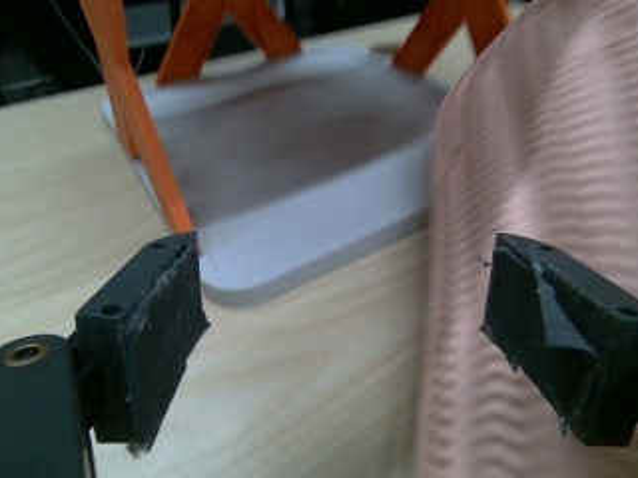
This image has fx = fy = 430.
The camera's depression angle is 42 deg.
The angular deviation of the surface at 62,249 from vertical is 90 deg.
